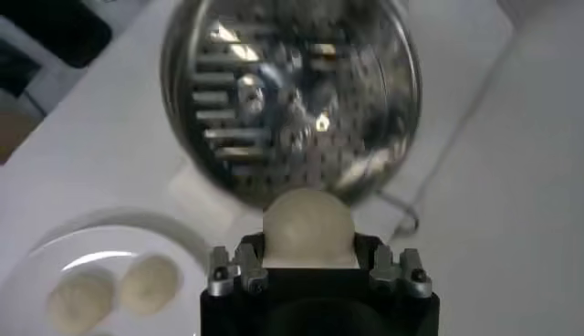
> Taking 100 cm as the threshold, is the spot at pixel 453,316 beyond it from the camera?
no
> What's the distance to the spot at pixel 46,210 from the camera position? Reply in plain English.
The spot at pixel 46,210 appears at a camera distance of 44.4 cm.
> The spot at pixel 244,72 and the spot at pixel 454,185: which one is nearer to the camera? Reply in plain English.
In the comparison between the spot at pixel 244,72 and the spot at pixel 454,185, the closer to the camera is the spot at pixel 244,72.
> Let me know the depth of the spot at pixel 464,53. Reply in plain English.
The spot at pixel 464,53 has a depth from the camera of 63.8 cm.
